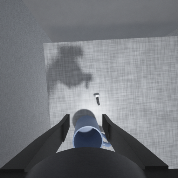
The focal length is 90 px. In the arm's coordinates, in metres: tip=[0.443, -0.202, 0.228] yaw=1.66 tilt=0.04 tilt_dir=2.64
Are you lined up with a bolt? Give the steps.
Bolt: pixel (97, 99)
Where the gripper would land: (84, 101)
Gap right in the image ≈ 0.041 m
Gap up in the image ≈ 0.009 m
Image right, in the arm's axes = (cos(yaw), sin(yaw)) = (cos(1.66), sin(1.66)) = (-0.089, 0.996)
Image up, in the arm's axes = (-sin(yaw), cos(yaw)) = (-0.996, -0.089)
Move = gap right × image right + gap up × image up = 0.041 × (-0.089, 0.996) + 0.009 × (-0.996, -0.089) = (-0.013, 0.040) m
Target = tip + move = (0.443, -0.202) + (-0.013, 0.040) = (0.430, -0.162) m
Length of the move = √((-0.013)² + 0.040²) = 0.042 m
Lined up (within 0.02 m)? 0.042 ≥ 0.02, so no
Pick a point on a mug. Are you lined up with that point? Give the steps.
Mug: pixel (88, 133)
Where the gripper would land: (84, 101)
Gap right in the image ≈ 0.012 m
Gap up in the image ≈ -0.109 m
Image right, in the arm's axes = (cos(yaw), sin(yaw)) = (cos(1.66), sin(1.66)) = (-0.089, 0.996)
Image up, in the arm's axes = (-sin(yaw), cos(yaw)) = (-0.996, -0.089)
Move = gap right × image right + gap up × image up = 0.012 × (-0.089, 0.996) + (-0.109) × (-0.996, -0.089) = (0.107, 0.022) m
Target = tip + move = (0.443, -0.202) + (0.107, 0.022) = (0.550, -0.180) m
Length of the move = √(0.107² + 0.022²) = 0.109 m
Lined up (within 0.02 m)? 0.109 ≥ 0.02, so no
